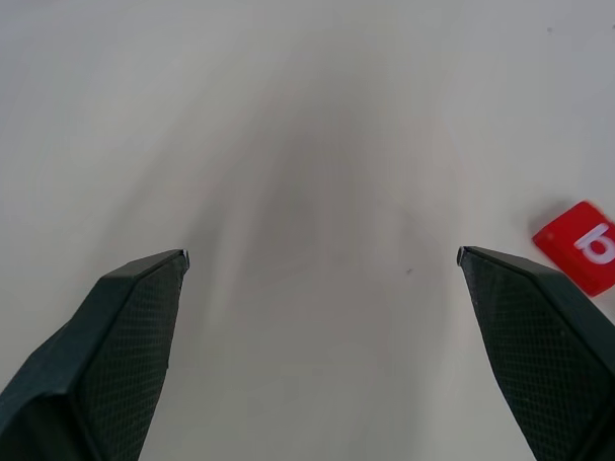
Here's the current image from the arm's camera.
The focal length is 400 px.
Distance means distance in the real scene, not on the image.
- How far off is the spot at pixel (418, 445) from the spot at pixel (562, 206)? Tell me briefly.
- About 12.9cm, straight-line.
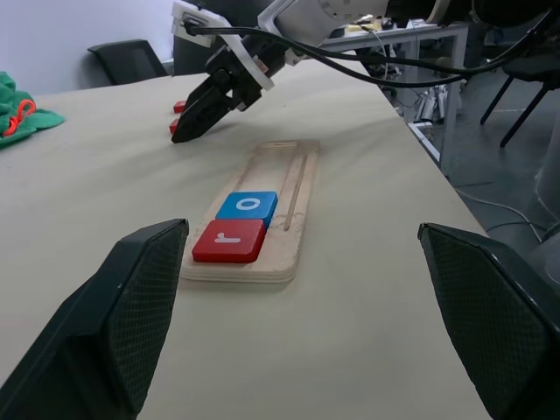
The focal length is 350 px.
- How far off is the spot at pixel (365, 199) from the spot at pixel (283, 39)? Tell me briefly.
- About 17.1cm, straight-line.
